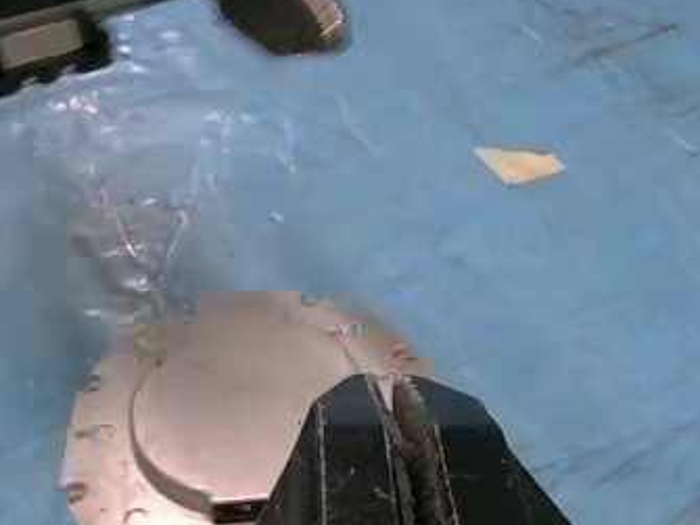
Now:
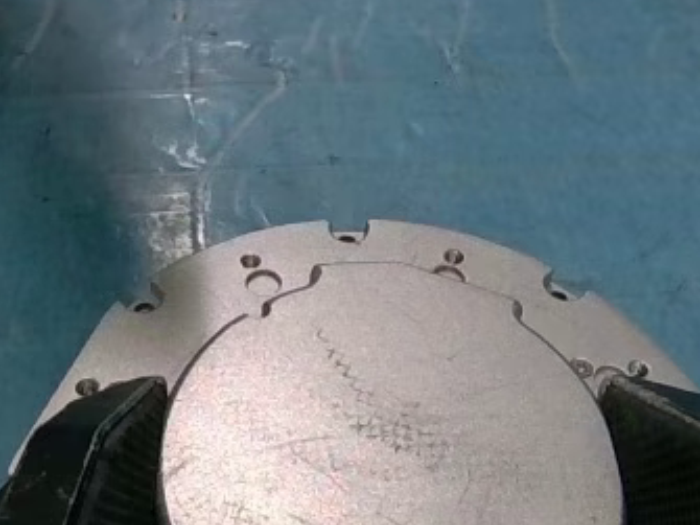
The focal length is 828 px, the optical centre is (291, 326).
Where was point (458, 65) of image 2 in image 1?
[293, 167]
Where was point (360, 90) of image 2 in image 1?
[236, 205]
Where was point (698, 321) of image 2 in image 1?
[475, 273]
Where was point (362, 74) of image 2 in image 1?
[234, 193]
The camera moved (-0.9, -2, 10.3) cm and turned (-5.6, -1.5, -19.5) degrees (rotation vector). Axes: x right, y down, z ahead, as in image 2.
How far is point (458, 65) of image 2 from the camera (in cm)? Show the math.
Same point in image 1: (293, 167)
Lens distortion: small
Without the rotation = (293, 167) rotated by (5.6, 1.5, 19.5) degrees = (383, 96)
Shift in x = 383 - 458 = -75 px
Pixels from centre = 383 - 291 = 92 px
Depth = (focal length * move right - pixels from centre * move ahead) / shift = (828 * (-0.9) - 92 * 10.3) / (-75) = (-745.2 - 947.6) / (-75) = -1692.8 / (-75) = 22.6 cm
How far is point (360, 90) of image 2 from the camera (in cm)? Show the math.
Same point in image 1: (236, 205)
Lens distortion: small
Without the rotation = (236, 205) rotated by (5.6, 1.5, 19.5) degrees = (315, 114)
Shift in x = 315 - 360 = -45 px
Pixels from centre = 315 - 291 = 24 px
Depth = (focal length * move right - pixels from centre * move ahead) / shift = (828 * (-0.9) - 24 * 10.3) / (-45) = (-745.2 - 247.2) / (-45) = -992.4 / (-45) = 22.1 cm
